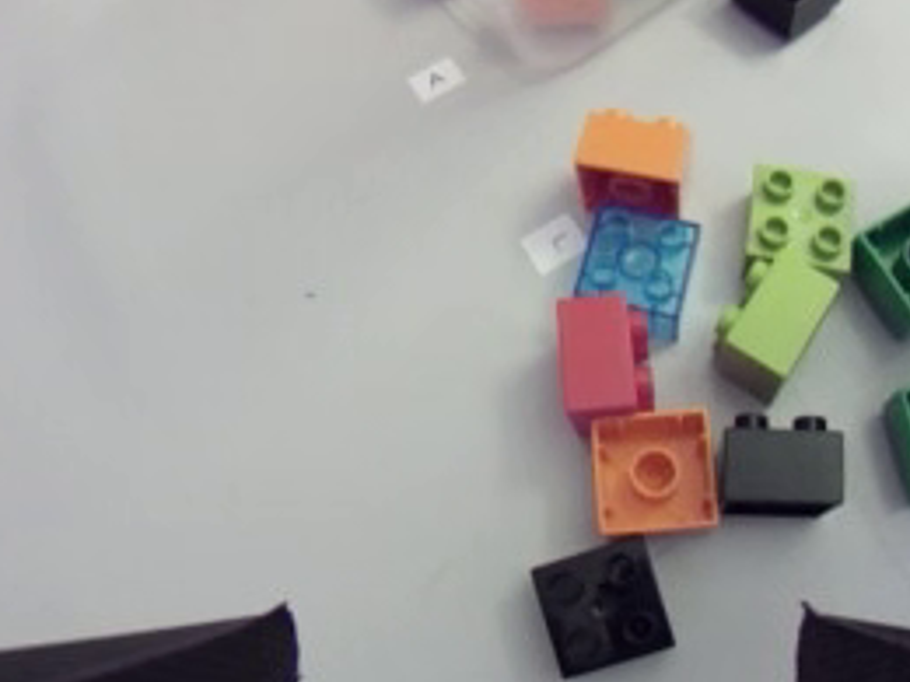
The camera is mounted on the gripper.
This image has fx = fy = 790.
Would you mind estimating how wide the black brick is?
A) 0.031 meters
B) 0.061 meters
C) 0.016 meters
A
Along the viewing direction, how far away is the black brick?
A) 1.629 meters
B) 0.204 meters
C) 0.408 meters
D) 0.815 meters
B
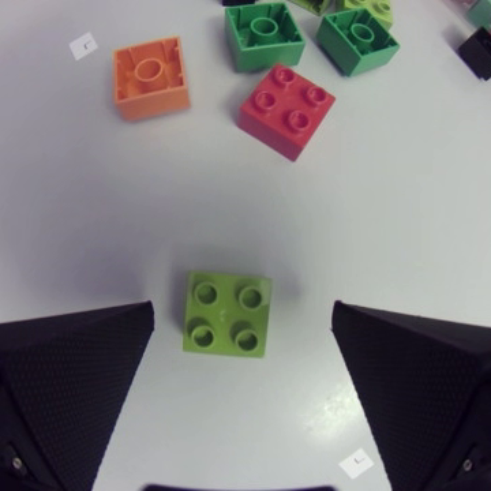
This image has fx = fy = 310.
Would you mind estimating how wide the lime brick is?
0.031 meters
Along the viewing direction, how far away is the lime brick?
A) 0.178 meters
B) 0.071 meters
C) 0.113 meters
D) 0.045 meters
C
